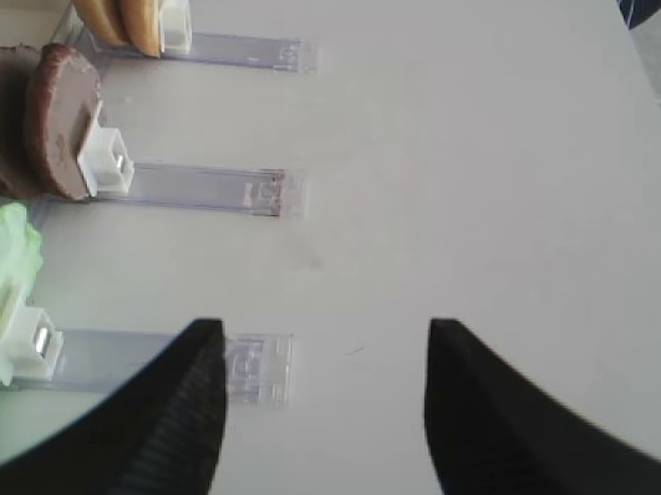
Could you tell me how far apart the surface at (x=339, y=93) and the surface at (x=397, y=459) really are (cm)? Roughly is fine. The vector from the surface at (x=339, y=93) to the surface at (x=397, y=459) has a length of 28 cm.
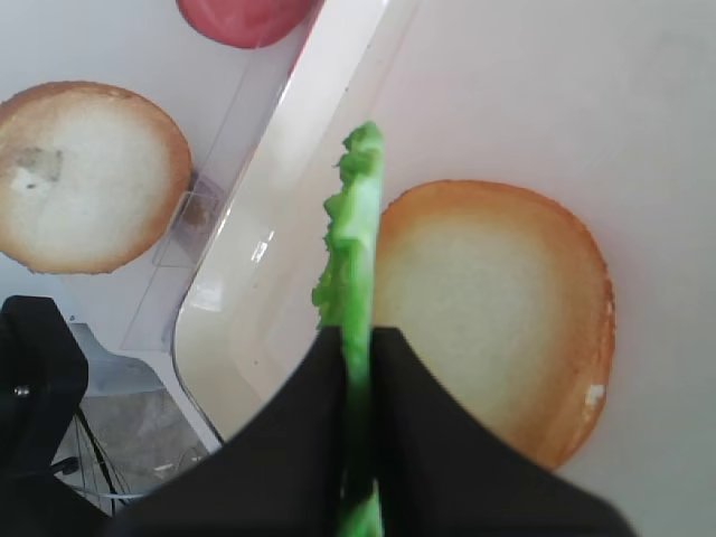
Could you tell me how far apart the surface at (x=676, y=354) and the surface at (x=672, y=152) really are (cm)? Roughly is fine. The vector from the surface at (x=676, y=354) to the surface at (x=672, y=152) has a length of 6 cm.
